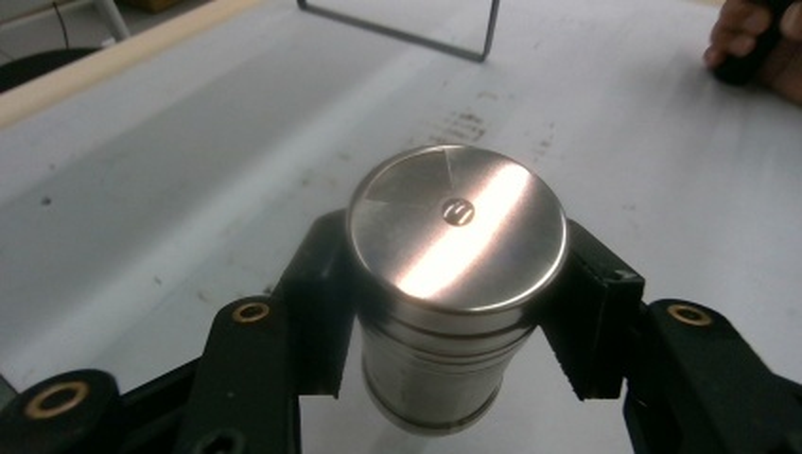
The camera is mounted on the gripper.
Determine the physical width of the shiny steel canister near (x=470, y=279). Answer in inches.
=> Best guess: 1.4 in.
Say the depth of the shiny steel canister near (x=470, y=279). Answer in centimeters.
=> It's roughly 6.9 cm from the lens.
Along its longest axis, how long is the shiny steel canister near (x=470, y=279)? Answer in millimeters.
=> Maybe 66 mm.
